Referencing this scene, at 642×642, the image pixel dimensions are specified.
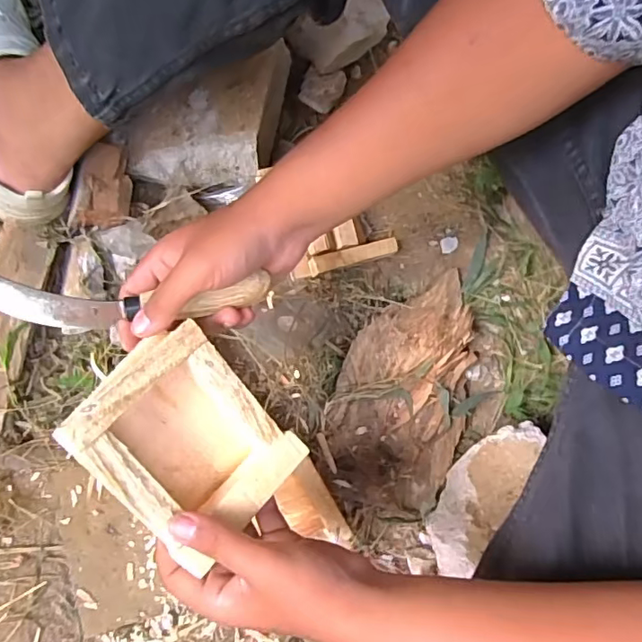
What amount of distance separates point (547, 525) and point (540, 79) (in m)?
0.276

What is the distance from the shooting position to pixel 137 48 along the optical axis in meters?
0.386

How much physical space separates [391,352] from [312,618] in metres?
0.296

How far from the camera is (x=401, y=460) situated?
1.774ft

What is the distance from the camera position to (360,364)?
54.4cm

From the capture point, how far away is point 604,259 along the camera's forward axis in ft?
1.226

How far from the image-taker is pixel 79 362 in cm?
55.5

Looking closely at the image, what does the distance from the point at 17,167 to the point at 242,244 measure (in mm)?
261

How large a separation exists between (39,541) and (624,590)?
1.664 ft

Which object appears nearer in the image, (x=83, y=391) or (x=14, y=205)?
(x=14, y=205)

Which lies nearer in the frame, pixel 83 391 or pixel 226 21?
pixel 226 21

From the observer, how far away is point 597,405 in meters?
0.362

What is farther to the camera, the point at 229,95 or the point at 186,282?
the point at 229,95

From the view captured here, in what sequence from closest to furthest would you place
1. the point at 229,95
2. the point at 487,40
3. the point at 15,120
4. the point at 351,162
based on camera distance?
1. the point at 487,40
2. the point at 351,162
3. the point at 15,120
4. the point at 229,95

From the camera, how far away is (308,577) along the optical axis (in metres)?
0.304

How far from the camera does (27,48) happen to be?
0.440m

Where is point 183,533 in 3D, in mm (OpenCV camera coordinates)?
(-85, 132, 317)

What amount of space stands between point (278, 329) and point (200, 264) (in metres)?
0.232

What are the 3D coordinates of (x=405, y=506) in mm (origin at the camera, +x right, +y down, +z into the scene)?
(85, 189, 537)

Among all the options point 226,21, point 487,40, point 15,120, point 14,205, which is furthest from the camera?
point 14,205

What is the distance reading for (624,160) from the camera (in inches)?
13.14

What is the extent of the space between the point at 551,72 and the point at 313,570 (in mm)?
315

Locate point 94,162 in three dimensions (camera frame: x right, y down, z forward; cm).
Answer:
(-22.1, -15.5, 50.1)
